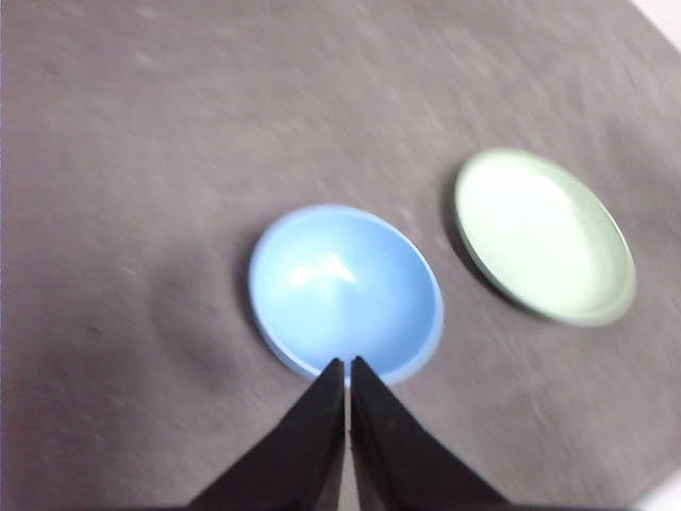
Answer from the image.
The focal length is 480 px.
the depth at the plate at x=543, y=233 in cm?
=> 50.6 centimetres.
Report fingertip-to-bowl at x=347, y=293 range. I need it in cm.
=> 25.7 centimetres.
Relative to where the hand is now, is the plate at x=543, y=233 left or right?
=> Right.
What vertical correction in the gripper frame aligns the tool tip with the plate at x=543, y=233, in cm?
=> 8.4 centimetres down.
